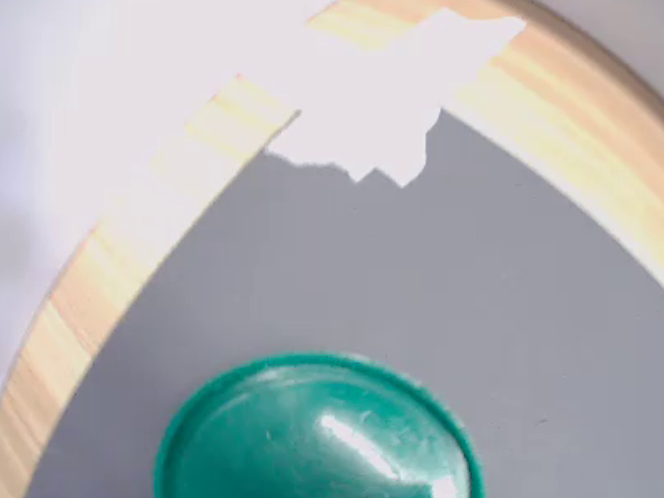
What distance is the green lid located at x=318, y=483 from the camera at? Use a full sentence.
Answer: The camera sees the green lid located at x=318, y=483 at a depth of 10.6 centimeters.
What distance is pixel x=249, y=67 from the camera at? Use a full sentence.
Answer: The camera sees pixel x=249, y=67 at a depth of 15.8 centimeters.
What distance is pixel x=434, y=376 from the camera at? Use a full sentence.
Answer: The camera sees pixel x=434, y=376 at a depth of 11.7 centimeters.
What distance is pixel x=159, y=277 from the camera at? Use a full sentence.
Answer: The camera sees pixel x=159, y=277 at a depth of 13.1 centimeters.
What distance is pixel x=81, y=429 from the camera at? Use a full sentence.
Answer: The camera sees pixel x=81, y=429 at a depth of 11.6 centimeters.
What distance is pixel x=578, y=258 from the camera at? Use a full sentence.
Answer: The camera sees pixel x=578, y=258 at a depth of 12.5 centimeters.
